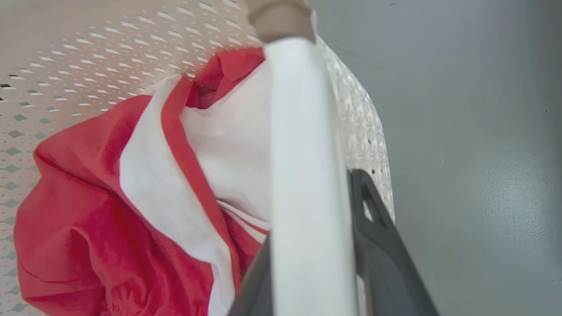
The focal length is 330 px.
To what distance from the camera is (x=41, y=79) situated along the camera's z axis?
0.20 meters

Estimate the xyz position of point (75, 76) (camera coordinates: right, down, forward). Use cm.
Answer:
(-11.7, -4.7, 19.9)

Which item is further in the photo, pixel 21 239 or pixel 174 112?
pixel 21 239

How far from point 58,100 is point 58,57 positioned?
0.05 m

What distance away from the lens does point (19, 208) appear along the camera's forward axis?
0.23 m

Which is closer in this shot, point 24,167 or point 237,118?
point 237,118

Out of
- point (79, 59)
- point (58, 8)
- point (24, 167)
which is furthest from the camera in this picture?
point (24, 167)

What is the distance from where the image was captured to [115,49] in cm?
17.2

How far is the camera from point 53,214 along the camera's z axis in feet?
0.67

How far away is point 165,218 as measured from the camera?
0.17 m

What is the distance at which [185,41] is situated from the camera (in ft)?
0.53

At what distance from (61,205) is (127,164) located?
72 mm

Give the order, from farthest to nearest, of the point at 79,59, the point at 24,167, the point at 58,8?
1. the point at 24,167
2. the point at 79,59
3. the point at 58,8

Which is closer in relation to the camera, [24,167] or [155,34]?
[155,34]

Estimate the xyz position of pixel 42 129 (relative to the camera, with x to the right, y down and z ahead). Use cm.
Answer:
(-15.4, -1.9, 22.7)

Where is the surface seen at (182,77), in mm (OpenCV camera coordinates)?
(-52, -43, 183)

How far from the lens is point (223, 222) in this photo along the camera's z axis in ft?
0.56

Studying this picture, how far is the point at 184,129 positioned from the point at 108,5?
0.06 m

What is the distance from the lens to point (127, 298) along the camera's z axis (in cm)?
18.4

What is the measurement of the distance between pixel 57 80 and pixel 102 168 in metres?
0.07

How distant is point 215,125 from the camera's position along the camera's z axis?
16.3 cm

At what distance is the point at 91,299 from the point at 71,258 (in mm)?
36

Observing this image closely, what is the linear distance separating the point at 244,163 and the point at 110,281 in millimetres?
97
